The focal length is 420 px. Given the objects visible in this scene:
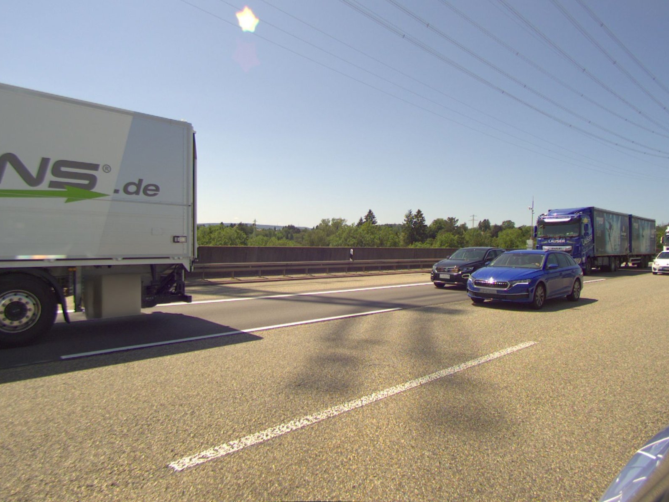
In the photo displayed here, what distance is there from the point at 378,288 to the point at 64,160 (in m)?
11.1

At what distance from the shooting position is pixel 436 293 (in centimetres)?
1346

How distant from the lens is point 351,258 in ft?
75.6

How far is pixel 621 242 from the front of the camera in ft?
94.5

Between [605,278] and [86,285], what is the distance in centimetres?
2269

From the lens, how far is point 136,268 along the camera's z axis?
24.1ft

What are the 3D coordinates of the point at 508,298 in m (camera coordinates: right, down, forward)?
(4.23, 1.11, 10.33)

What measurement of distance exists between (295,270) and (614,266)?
21.5 metres

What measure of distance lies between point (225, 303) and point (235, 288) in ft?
12.6

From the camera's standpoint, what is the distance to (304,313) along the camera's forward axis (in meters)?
9.25

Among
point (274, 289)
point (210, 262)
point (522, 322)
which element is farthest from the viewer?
point (210, 262)

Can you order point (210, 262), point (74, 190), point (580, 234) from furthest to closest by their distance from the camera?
1. point (580, 234)
2. point (210, 262)
3. point (74, 190)

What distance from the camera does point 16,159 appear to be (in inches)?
225

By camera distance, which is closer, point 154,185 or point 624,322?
point 154,185

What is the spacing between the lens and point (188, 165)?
7.50 meters

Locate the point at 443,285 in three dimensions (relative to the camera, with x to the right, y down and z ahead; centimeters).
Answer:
(421, 129, 1622)

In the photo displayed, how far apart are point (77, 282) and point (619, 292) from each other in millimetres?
16150

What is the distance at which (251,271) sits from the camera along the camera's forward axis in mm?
18682

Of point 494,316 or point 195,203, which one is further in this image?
point 494,316

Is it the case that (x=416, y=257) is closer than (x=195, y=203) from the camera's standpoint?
No

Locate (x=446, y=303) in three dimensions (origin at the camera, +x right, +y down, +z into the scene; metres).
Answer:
(2.93, 1.33, 11.05)

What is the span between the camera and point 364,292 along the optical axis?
1383 centimetres

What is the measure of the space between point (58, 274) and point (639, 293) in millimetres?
16858
